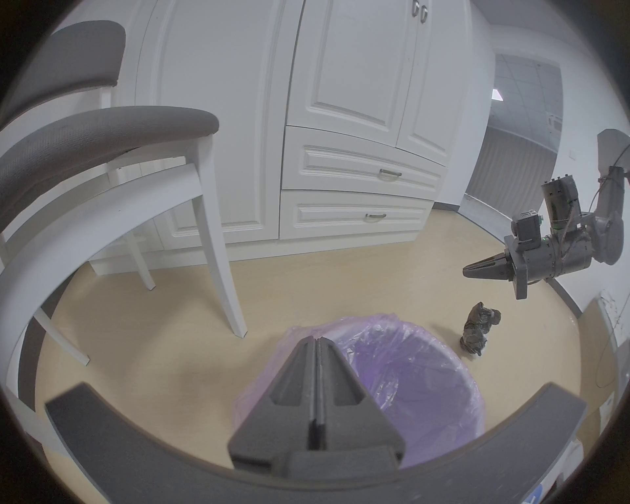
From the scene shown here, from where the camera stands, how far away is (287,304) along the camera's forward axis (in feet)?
1.582

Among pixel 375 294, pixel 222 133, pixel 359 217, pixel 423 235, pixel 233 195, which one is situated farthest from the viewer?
pixel 423 235

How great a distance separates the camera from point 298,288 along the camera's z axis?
0.539m

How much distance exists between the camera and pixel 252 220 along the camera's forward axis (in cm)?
52.4

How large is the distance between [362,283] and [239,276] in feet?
1.401

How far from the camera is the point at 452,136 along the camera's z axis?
558 mm

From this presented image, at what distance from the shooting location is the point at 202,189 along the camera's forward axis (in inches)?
6.78

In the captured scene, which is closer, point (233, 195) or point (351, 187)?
point (233, 195)

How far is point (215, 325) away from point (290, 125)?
568mm

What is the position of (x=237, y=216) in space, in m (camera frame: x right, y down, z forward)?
(-0.240, -0.112, 0.496)

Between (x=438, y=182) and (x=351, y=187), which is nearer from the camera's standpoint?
(x=351, y=187)

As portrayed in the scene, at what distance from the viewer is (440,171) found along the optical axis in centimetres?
65.7

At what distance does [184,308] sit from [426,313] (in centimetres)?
76.7

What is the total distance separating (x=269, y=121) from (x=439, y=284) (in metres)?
0.857

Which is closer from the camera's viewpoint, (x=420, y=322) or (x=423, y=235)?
(x=420, y=322)

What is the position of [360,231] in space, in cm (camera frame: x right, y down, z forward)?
(20.0, -9.0, 71.9)

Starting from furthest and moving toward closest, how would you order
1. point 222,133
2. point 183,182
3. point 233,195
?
1. point 233,195
2. point 222,133
3. point 183,182

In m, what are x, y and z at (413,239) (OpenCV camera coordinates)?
(0.585, -0.077, 0.920)

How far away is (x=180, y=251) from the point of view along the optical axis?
19.33 inches

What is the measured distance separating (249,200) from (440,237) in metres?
1.249

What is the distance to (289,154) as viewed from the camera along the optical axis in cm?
43.6

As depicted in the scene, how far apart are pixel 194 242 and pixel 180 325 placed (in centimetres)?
26.2

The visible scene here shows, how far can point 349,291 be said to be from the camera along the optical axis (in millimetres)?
554
